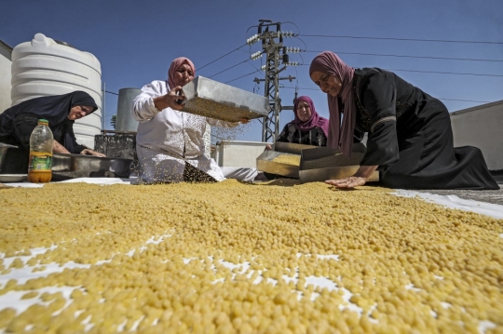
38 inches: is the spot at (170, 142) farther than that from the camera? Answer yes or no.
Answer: yes
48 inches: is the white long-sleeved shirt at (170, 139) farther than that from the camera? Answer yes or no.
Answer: yes
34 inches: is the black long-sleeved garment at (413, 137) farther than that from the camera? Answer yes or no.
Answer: yes
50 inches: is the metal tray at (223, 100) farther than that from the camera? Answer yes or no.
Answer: yes
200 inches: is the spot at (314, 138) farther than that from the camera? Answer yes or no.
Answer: no
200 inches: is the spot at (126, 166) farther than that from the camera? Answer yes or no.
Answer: no
